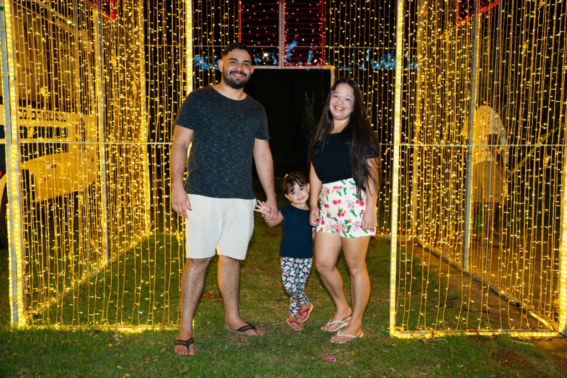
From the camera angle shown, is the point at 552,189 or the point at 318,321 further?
the point at 552,189

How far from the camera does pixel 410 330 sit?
3.71 metres

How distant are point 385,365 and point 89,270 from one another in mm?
3246

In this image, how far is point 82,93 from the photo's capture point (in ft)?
16.7

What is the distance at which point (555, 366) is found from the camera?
3168 mm

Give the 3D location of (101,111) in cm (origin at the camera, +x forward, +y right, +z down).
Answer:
(507, -181, -77)

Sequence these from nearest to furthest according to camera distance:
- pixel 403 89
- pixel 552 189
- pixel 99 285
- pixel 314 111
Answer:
1. pixel 99 285
2. pixel 403 89
3. pixel 552 189
4. pixel 314 111

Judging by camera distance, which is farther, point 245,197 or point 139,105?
point 139,105

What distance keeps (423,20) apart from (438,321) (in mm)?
3987

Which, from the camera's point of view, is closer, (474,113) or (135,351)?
(135,351)

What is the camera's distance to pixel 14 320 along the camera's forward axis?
359cm

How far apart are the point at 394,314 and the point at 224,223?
53.0 inches

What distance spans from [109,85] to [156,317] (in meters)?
2.89

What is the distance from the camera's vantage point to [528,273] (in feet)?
17.5

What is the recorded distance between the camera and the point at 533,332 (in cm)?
366

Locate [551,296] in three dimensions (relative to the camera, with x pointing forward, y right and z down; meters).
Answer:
(4.01, 2.11, 0.85)

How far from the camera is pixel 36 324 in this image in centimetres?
368

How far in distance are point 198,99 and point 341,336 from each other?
1.85 m

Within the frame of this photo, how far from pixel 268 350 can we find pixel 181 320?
601 mm

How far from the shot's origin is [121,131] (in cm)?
604

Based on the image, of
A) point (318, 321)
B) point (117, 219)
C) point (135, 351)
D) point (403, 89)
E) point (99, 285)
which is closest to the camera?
point (135, 351)

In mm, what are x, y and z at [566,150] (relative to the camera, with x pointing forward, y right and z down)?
(3617, 2009, -271)

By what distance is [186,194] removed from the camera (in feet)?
10.4
